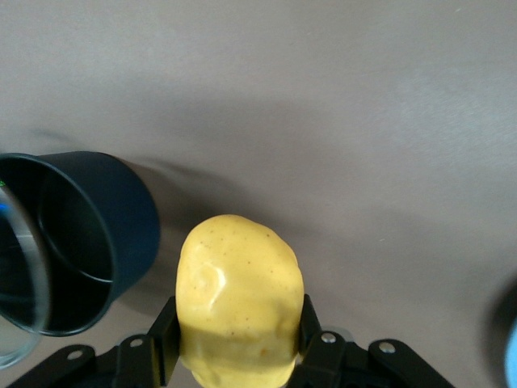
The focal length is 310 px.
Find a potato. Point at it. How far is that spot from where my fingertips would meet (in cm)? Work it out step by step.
Where the fingertips would meet: pixel (239, 309), depth ≈ 16.4 cm
Potato: pixel (239, 282), depth ≈ 12.6 cm
Forward = object depth − fingertip depth = 12.6 − 16.4 = -3.8 cm
Right of the fingertips ≈ 0.2 cm
Down from the fingertips ≈ -2.4 cm
Distance = √(forward² + right² + down²) = √((-3.8)² + 0.2² + (-2.4)²) = 4.5 cm
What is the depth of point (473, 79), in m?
0.239
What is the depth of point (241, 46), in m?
0.271
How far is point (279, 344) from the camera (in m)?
0.128
